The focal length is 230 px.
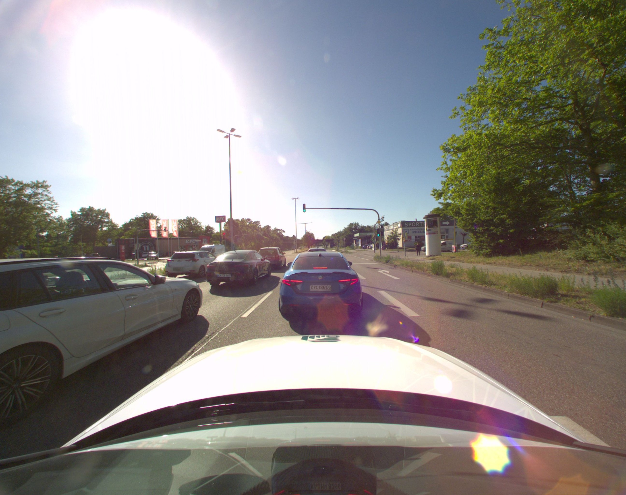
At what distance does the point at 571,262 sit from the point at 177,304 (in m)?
14.4

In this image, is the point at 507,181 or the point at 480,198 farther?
the point at 480,198

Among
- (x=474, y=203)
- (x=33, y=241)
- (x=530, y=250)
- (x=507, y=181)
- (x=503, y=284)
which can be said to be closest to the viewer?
(x=503, y=284)

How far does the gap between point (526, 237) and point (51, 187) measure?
3993 centimetres

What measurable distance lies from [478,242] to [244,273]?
15.0m

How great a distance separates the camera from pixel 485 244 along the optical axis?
14.7m

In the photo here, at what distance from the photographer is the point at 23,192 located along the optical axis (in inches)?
823

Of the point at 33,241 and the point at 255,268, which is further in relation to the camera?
the point at 33,241

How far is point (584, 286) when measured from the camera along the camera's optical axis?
239 inches

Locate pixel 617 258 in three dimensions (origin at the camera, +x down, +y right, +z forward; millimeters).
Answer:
(463, 11182, 8722)

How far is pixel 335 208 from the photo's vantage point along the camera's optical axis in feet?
81.7

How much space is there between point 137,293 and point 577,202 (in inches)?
626

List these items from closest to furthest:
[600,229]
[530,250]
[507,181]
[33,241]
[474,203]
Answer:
[600,229] → [530,250] → [507,181] → [474,203] → [33,241]

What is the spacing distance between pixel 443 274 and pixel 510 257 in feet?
19.6

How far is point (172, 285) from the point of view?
441 cm

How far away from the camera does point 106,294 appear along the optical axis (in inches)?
121

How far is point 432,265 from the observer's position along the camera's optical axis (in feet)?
37.1

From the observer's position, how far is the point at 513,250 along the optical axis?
1413cm

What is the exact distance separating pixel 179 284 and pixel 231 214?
22895mm

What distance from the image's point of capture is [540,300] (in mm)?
5851

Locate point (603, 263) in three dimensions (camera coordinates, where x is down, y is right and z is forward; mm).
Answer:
(644, 10886, 8924)

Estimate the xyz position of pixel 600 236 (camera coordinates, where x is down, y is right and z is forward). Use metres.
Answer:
(-0.38, 11.40, 9.44)

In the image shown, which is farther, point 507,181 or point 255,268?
point 507,181
